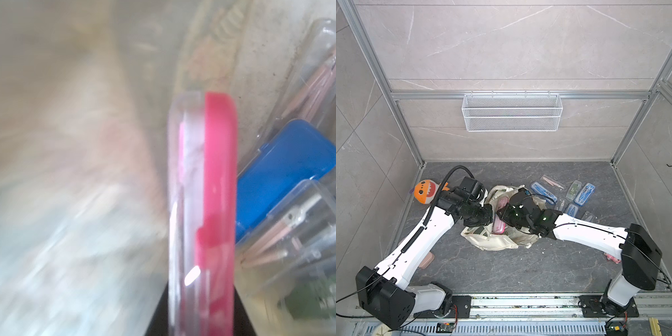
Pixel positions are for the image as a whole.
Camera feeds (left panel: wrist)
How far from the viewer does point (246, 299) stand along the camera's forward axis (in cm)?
21.3

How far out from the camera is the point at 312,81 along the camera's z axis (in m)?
0.17

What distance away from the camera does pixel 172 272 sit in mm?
72

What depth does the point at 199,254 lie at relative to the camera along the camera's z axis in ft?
0.22

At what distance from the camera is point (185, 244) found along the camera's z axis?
0.216 feet

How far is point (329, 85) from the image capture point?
0.17 metres

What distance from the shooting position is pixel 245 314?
0.07 meters

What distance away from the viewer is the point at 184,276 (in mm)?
68
